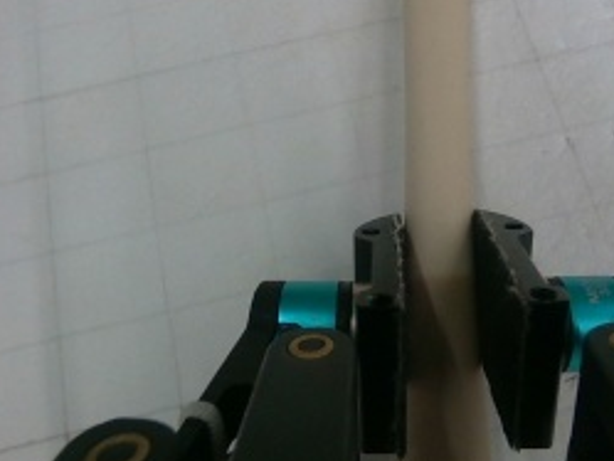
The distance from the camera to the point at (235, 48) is 14 cm.
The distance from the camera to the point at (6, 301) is 13 cm.
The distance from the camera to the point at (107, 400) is 11 cm.
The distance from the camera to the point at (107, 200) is 13 cm.
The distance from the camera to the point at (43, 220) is 13 cm.
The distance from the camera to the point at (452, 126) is 10 cm.
